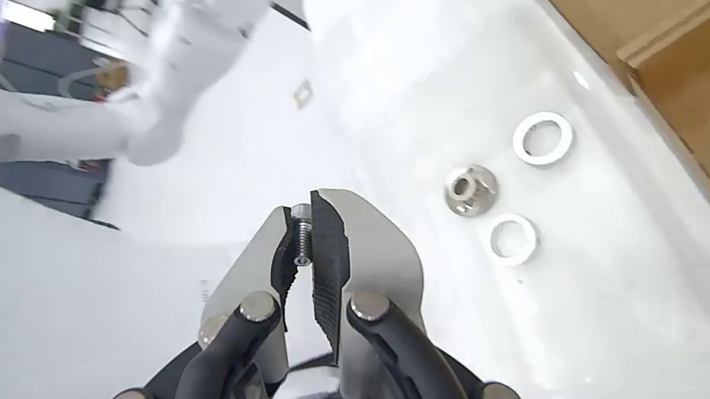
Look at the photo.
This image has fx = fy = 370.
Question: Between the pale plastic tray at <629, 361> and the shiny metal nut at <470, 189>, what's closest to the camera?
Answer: pale plastic tray

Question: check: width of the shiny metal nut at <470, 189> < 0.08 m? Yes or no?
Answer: Yes

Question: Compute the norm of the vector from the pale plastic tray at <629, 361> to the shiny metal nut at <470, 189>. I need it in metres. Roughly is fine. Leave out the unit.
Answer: 0.20

